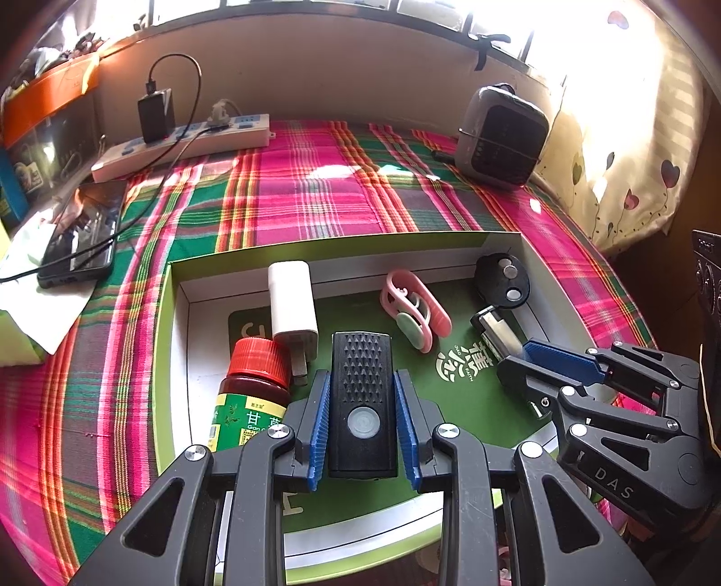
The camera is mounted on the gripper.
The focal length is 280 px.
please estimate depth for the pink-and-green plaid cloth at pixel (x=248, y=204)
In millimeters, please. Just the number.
206
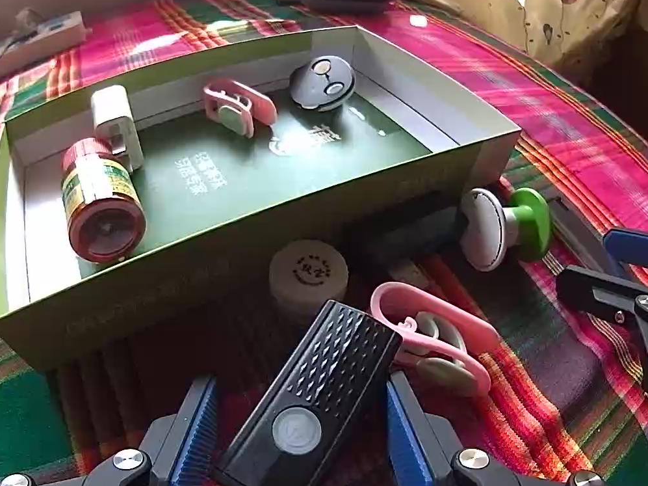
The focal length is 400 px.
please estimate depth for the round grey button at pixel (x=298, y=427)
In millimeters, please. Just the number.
100
